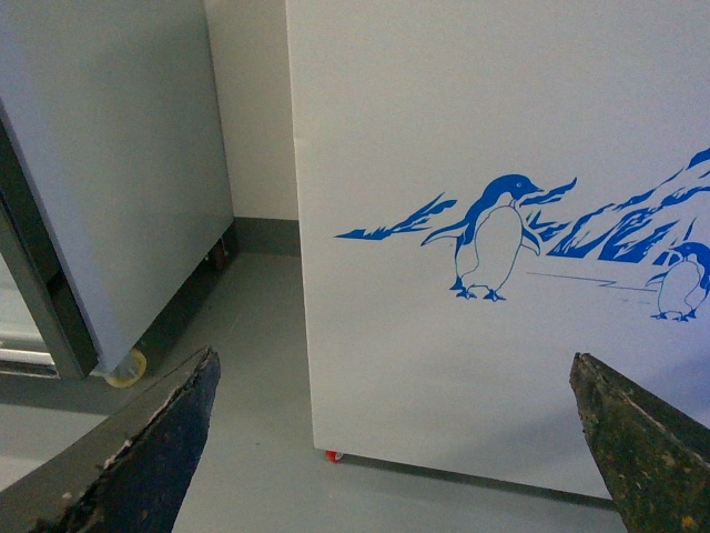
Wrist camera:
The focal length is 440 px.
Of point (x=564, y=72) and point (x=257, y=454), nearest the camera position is point (x=564, y=72).
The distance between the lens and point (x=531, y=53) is 32 centimeters.
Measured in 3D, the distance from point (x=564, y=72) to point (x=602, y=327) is 23 centimeters.
